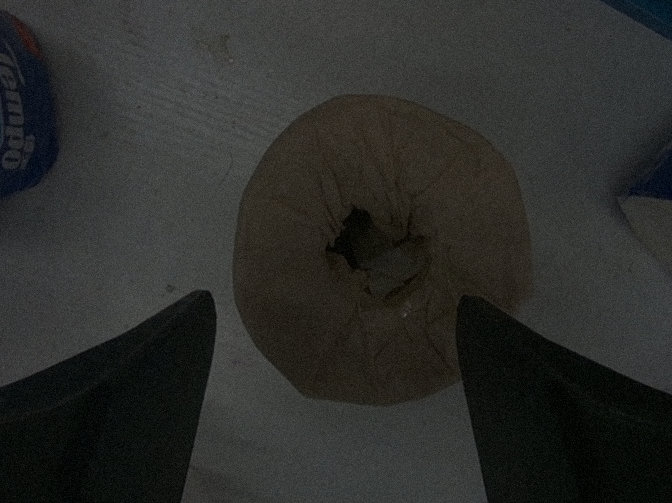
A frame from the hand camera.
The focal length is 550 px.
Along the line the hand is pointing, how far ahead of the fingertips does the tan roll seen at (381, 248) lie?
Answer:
46 millimeters.
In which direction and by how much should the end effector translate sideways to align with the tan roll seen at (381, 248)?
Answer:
Right by 17 millimeters.
